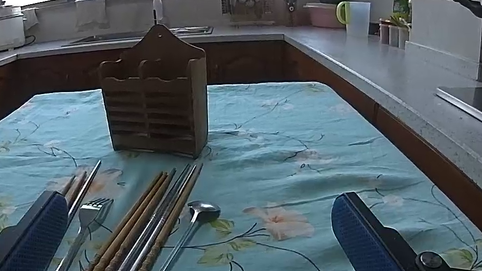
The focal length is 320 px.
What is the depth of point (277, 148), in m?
0.443
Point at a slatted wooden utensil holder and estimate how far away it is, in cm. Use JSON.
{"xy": [154, 90], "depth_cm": 43.3}
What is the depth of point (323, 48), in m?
0.952
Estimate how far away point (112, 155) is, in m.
0.466
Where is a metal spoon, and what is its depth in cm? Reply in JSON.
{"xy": [202, 210], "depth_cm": 31.9}
